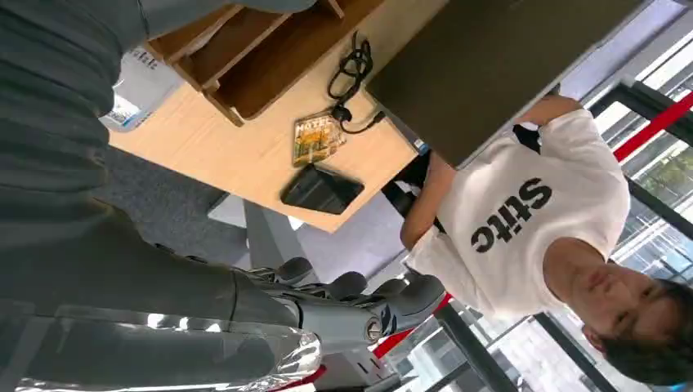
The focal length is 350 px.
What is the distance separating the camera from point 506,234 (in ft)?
2.60

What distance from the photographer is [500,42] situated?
322mm

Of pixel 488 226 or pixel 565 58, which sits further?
pixel 488 226

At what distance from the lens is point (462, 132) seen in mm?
290

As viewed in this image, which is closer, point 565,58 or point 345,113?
point 565,58

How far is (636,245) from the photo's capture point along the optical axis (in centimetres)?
266.8

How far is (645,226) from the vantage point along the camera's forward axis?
2.66 meters

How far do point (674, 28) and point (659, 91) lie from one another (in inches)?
17.96

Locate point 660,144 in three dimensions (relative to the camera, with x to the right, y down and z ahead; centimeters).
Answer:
(239.1, -41.4, 266.8)

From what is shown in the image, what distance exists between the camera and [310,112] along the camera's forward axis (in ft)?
1.52

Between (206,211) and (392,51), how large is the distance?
1325mm

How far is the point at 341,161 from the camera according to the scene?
57.2 centimetres

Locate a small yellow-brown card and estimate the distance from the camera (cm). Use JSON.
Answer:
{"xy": [315, 137], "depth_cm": 49.3}

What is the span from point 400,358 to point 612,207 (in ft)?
10.40

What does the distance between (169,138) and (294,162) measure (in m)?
0.18

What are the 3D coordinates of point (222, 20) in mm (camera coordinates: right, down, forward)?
(-75, -108, 213)

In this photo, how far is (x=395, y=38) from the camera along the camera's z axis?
1.391 ft

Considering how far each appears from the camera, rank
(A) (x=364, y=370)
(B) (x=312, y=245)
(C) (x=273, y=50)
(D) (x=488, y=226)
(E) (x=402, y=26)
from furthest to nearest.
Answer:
(B) (x=312, y=245) > (A) (x=364, y=370) > (D) (x=488, y=226) > (E) (x=402, y=26) > (C) (x=273, y=50)
